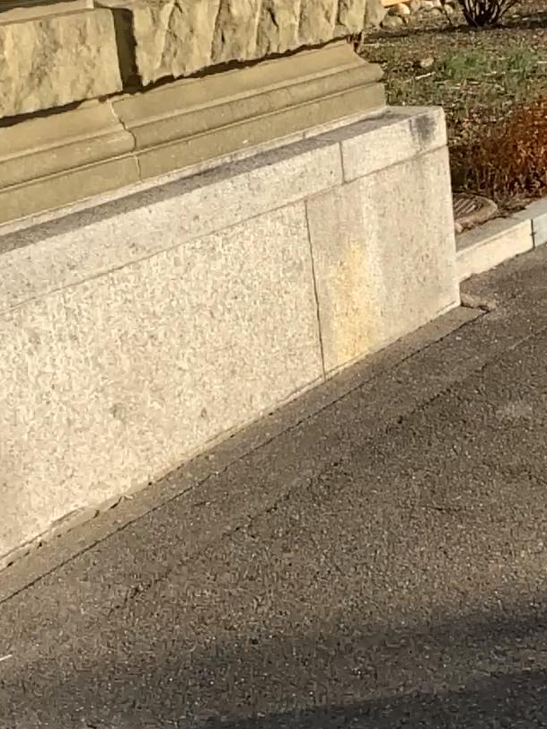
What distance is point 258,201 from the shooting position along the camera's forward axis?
4.00m

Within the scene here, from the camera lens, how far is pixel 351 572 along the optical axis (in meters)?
3.20

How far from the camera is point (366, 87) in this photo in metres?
4.52

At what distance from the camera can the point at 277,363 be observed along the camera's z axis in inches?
166

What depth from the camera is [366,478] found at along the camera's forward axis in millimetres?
3652

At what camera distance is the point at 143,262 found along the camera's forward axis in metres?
3.68

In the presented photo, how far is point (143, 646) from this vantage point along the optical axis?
3004 millimetres

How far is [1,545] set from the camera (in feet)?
11.2
